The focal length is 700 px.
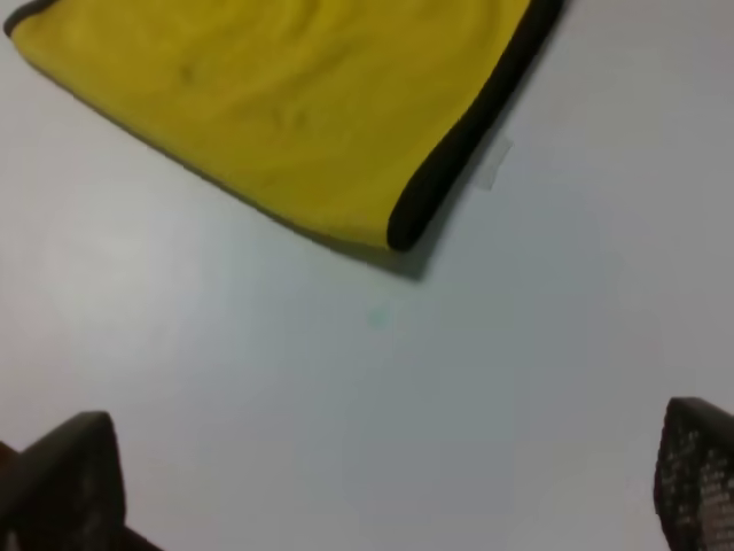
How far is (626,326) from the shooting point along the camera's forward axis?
374mm

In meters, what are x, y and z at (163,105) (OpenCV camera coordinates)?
(-0.116, -0.097, 0.397)

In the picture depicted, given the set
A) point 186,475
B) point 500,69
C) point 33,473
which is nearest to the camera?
point 33,473

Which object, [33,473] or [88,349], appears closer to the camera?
[33,473]

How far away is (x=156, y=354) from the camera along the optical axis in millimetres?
358

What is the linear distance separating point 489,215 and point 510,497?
0.153 m

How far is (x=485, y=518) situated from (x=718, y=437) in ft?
0.841

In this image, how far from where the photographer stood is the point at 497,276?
15.05 inches

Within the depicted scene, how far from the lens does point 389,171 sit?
0.374m

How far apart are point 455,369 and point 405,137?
0.424ft

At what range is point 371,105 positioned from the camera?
39.6 cm

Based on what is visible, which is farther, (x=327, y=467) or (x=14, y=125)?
(x=14, y=125)

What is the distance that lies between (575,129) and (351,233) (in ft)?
0.525

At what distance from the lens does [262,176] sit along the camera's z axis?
1.246 feet

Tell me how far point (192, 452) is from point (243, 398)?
1.37 inches

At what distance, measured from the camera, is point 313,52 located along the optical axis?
16.20 inches

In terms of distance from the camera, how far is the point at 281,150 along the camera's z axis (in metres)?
0.384

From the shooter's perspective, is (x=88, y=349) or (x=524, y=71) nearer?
(x=88, y=349)

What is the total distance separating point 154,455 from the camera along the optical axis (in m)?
0.338

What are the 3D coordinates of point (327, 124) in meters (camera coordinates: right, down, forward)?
(-0.024, -0.085, 0.390)

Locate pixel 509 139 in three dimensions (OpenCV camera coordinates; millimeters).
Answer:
(84, -82, 419)

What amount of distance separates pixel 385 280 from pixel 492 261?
2.38 inches

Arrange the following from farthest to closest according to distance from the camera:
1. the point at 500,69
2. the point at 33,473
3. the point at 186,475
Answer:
the point at 500,69 → the point at 186,475 → the point at 33,473
